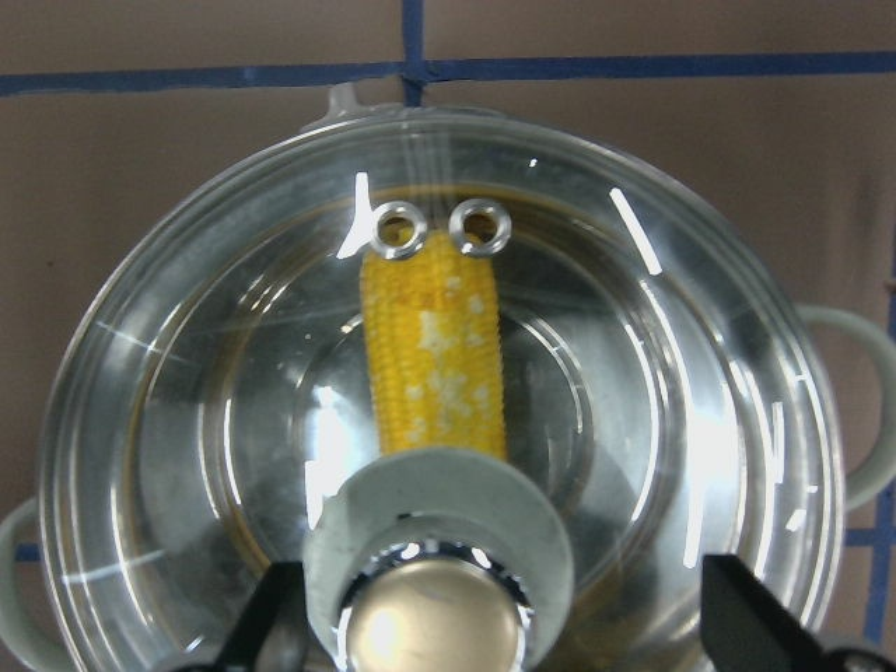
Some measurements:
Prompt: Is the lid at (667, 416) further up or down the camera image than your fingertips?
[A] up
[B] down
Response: A

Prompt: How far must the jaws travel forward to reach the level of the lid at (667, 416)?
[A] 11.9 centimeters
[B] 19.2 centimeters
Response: A

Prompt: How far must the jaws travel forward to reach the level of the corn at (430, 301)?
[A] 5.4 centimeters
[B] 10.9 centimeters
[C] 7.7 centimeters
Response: C

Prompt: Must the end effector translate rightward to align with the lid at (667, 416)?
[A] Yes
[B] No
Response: A

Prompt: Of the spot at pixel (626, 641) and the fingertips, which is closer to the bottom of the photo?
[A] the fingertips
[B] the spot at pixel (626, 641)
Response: B

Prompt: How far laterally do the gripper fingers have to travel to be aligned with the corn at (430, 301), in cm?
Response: 1.9 centimeters to the left.

